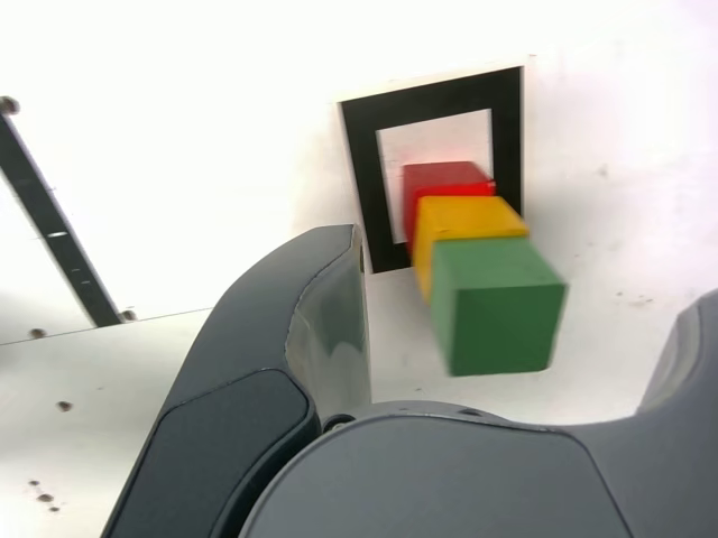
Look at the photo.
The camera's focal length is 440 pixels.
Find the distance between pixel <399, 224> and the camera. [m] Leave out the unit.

0.267

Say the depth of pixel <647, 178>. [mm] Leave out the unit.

260

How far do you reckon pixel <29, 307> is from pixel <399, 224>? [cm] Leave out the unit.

24.5

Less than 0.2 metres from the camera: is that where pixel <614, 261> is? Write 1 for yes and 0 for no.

0

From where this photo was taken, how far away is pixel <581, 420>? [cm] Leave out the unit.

35.7

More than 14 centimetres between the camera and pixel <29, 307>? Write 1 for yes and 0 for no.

1

